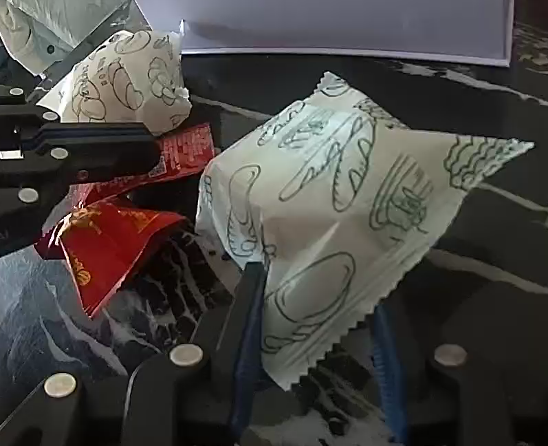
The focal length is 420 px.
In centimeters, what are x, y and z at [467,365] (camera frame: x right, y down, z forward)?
(3.7, 2.9, 7.4)

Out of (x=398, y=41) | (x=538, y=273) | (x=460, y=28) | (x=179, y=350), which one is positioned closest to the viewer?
(x=179, y=350)

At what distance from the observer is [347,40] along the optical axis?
0.648 feet

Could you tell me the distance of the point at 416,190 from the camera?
0.329 feet

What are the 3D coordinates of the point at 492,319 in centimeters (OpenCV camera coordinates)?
(6.8, 3.2, 11.9)

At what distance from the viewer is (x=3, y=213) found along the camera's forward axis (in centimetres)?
11.4

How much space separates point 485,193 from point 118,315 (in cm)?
15.6

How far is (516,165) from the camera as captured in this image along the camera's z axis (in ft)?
0.463

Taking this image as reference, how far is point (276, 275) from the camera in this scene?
10.9cm

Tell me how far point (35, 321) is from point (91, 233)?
7.2 centimetres

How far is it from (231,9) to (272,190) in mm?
149

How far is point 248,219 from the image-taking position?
11.7cm

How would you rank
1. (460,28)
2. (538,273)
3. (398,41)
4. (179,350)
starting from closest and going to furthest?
(179,350) < (538,273) < (460,28) < (398,41)

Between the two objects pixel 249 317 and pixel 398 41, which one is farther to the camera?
pixel 398 41

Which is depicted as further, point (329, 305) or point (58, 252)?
point (58, 252)

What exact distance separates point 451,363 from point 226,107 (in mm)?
179

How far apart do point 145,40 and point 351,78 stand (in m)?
0.116

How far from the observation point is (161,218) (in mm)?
164

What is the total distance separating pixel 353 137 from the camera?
104 millimetres

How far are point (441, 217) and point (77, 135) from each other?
0.140 meters

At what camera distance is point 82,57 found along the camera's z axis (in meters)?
0.340

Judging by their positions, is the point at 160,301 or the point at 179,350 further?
the point at 160,301

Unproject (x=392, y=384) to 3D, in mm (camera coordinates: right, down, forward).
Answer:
(23, 34, 80)
